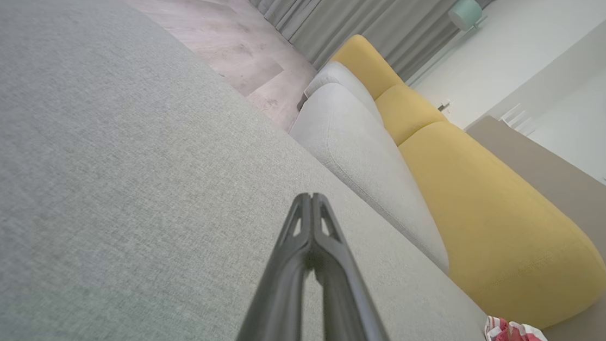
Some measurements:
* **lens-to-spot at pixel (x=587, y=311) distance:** 28 in.
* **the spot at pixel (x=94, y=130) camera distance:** 7 in.
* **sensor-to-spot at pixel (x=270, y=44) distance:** 99 in.
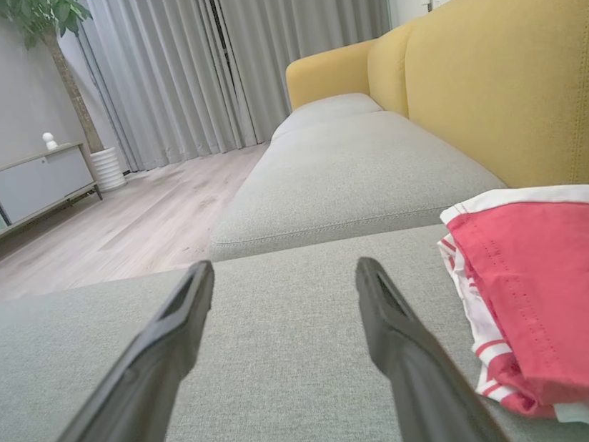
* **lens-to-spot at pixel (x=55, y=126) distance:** 114 in.
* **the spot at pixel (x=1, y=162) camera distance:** 92 in.
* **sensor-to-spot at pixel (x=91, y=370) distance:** 11 in.
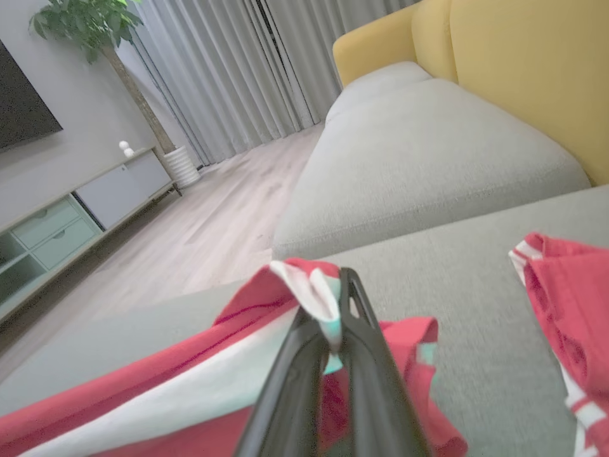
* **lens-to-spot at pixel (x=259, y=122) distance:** 144 in.
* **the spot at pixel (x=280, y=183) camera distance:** 85 in.
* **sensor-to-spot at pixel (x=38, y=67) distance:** 97 in.
